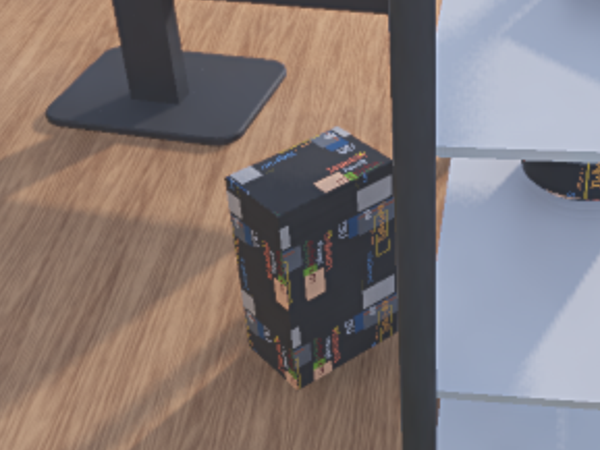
Which has the lower depth value, point <148, 129> or the box at <316, 254>?
Options: the box at <316, 254> | point <148, 129>
the box at <316, 254>
camera distance: point <117, 104> less than point <353, 355>?
Options: Yes | No
No
Using depth, how far is point <117, 104> from the box at <316, 254>?
Options: 1.02 m | 4.86 m | 2.23 m | 0.47 m
0.47 m
Quick one: point <156, 44> or point <256, 27>, which is farther out from the camera?
Options: point <256, 27> | point <156, 44>
point <256, 27>
What's the camera's distance to point <536, 438>?
Options: 2.50 m | 0.71 m | 4.69 m | 1.33 m
0.71 m
I'd like the distance from the camera to point <115, 386>.
Options: 3.24 m | 1.60 m | 0.79 m | 6.56 m
0.79 m
Report the point-to-point distance between point <536, 438> and point <148, 129>.
Options: 0.53 m | 2.23 m | 1.09 m | 4.57 m
0.53 m
